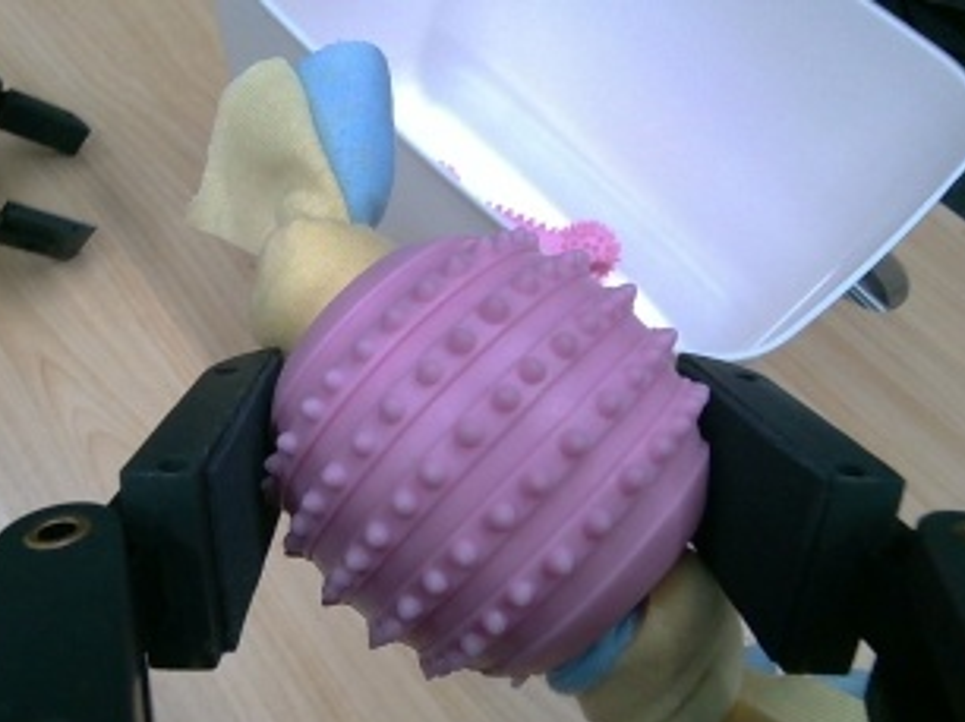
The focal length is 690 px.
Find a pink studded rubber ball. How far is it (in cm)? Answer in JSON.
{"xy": [490, 458], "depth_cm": 7.5}
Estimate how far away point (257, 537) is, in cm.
8.7
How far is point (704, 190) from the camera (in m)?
0.340
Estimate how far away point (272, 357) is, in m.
0.096
